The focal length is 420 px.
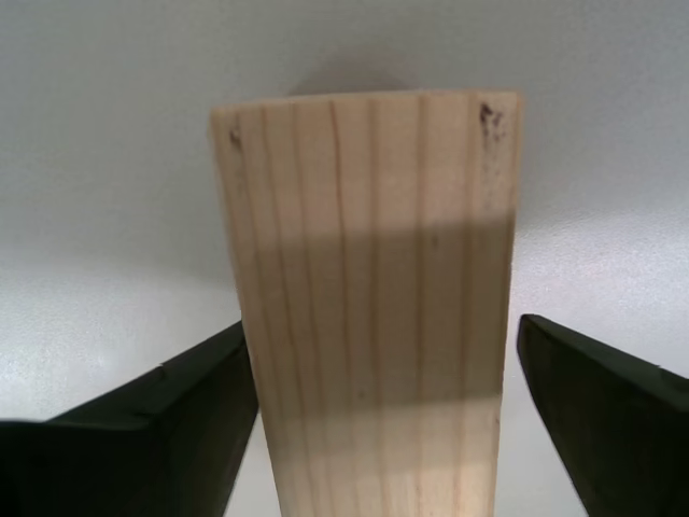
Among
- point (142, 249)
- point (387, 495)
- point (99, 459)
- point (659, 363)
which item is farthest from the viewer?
point (659, 363)

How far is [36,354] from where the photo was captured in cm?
12.7

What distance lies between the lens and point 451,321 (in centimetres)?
5.6

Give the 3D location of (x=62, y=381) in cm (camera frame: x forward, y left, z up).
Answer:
(13.1, 9.0, -3.6)

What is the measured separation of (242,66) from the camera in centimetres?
9.7

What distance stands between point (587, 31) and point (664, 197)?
50 millimetres

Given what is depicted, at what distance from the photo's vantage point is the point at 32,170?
10.5cm

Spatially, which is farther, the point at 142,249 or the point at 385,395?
the point at 142,249

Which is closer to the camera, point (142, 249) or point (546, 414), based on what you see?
point (546, 414)

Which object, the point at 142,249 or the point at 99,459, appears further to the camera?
the point at 142,249

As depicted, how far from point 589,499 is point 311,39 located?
11.1 centimetres

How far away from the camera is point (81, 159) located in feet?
0.343

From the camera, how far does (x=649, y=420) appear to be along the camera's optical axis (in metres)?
0.065

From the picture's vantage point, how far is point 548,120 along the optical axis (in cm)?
10.4

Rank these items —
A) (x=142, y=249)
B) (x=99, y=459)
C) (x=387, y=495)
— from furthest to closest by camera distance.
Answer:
(x=142, y=249) → (x=387, y=495) → (x=99, y=459)

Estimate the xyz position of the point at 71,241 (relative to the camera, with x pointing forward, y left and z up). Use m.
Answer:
(0.113, 0.075, 0.007)

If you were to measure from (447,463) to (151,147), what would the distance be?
96mm

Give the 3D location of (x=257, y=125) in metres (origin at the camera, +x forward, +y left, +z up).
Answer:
(0.047, 0.010, 0.016)

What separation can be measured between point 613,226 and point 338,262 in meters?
0.098

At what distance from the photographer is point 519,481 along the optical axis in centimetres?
15.5

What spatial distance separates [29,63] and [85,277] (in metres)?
0.054

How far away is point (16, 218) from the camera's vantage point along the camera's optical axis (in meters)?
0.110

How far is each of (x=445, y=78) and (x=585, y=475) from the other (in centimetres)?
9.0
